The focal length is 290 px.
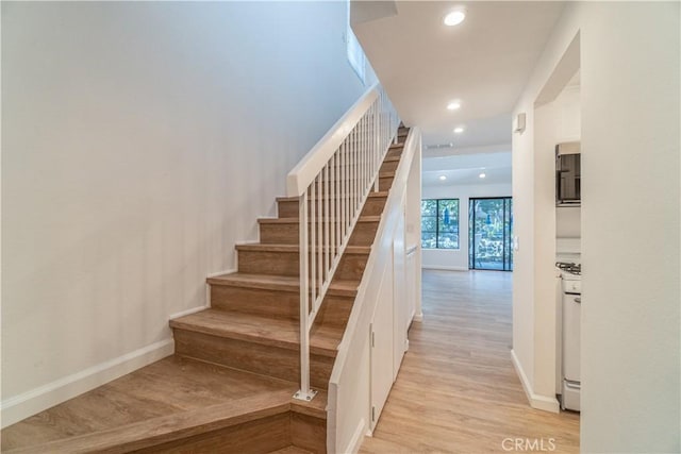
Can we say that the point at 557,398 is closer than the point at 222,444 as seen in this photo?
No

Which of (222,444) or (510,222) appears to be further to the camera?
(510,222)

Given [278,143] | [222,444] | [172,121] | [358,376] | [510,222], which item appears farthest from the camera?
[510,222]

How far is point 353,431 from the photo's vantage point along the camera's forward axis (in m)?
1.42

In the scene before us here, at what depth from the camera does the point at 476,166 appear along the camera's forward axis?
19.5ft

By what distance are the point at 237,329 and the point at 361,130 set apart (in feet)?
4.98

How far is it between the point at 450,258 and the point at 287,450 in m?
7.68

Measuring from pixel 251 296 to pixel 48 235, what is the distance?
1.01 meters

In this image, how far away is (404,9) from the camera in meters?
1.42

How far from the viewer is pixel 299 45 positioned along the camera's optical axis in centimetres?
314

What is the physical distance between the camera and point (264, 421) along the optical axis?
1.23m

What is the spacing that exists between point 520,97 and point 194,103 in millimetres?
2461

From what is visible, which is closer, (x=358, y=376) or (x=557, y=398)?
(x=358, y=376)

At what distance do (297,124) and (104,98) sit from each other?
74.5 inches

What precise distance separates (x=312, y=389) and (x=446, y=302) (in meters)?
3.77

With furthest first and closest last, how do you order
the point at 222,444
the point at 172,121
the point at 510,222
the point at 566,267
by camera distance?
the point at 510,222 → the point at 566,267 → the point at 172,121 → the point at 222,444

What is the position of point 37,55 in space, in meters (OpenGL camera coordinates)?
(-1.28, 0.72, -1.21)

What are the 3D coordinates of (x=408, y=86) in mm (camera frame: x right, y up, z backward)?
(527, 1095, -2238)

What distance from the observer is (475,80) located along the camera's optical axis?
2098 millimetres

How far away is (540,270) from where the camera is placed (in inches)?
75.4

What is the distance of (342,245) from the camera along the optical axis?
167cm

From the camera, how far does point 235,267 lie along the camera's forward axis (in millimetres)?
2260

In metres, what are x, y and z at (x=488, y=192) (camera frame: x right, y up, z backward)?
(4.00, 0.92, -7.74)
